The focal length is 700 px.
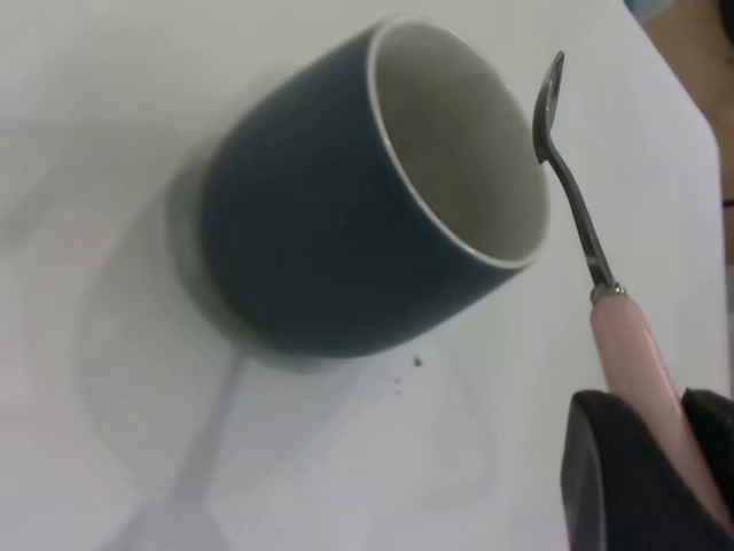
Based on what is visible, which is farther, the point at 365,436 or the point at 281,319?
the point at 365,436

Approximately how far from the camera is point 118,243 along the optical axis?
214 millimetres

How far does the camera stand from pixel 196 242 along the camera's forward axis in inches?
9.17

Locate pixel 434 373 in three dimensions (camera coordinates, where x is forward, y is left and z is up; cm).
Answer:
(29.3, -2.5, -3.8)

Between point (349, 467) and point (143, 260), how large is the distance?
9.9 cm

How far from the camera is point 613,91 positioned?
553 millimetres

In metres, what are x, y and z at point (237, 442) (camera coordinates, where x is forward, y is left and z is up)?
(0.220, 0.043, -0.050)

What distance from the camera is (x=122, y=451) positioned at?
19.5 cm

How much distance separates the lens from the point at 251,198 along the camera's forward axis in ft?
0.66

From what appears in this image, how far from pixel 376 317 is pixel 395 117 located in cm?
7.3

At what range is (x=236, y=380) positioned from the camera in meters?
0.23

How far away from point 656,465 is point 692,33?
395.6cm

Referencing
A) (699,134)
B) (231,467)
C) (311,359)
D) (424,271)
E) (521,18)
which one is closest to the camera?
(424,271)

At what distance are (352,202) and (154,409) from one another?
0.09 metres

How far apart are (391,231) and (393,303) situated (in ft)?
0.09

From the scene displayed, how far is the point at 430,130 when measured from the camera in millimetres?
239

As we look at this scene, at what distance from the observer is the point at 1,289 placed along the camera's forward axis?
18.8 centimetres

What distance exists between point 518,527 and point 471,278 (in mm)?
153

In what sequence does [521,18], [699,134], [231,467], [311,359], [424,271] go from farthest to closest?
[699,134] > [521,18] > [311,359] > [231,467] > [424,271]

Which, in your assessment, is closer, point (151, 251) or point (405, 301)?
point (405, 301)

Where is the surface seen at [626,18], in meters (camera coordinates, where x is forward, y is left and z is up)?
(0.641, -0.228, 0.239)

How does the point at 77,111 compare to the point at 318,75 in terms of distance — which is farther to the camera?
the point at 77,111

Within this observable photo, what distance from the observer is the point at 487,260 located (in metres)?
0.19
